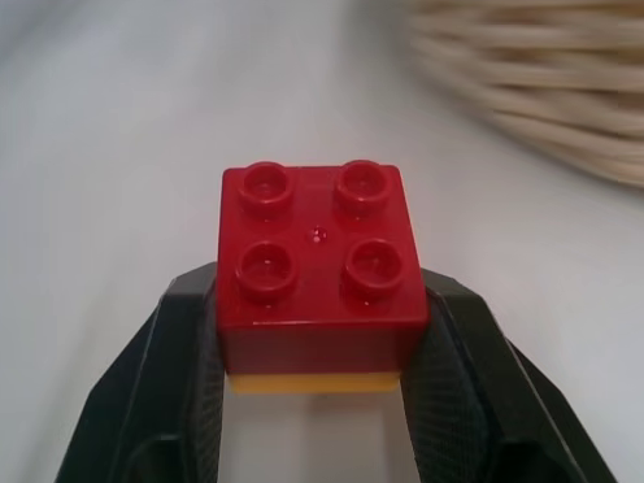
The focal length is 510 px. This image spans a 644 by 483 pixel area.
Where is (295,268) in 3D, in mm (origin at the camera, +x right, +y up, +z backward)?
(-4, -4, -75)

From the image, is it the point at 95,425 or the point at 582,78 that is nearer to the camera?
the point at 95,425

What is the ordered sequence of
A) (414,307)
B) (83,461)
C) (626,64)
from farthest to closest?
(626,64), (414,307), (83,461)

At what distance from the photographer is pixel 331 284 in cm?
7.8

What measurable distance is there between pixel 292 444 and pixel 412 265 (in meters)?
0.046

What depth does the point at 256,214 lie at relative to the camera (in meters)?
0.084

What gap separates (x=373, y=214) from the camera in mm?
85

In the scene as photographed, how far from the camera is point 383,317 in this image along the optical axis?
0.075 m

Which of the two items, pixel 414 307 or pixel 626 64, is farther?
pixel 626 64

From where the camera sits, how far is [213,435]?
7.0 centimetres

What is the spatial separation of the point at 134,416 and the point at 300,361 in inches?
1.21

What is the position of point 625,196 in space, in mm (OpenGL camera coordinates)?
(75, 11, -133)

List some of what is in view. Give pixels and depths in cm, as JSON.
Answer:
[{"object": "small red cube", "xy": [321, 283], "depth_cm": 7.8}]

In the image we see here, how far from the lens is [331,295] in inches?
3.02

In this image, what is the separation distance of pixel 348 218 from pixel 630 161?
0.075 m

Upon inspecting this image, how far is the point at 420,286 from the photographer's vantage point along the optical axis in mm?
78

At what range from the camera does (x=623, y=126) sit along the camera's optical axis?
11.5 centimetres

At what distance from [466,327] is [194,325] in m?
0.036
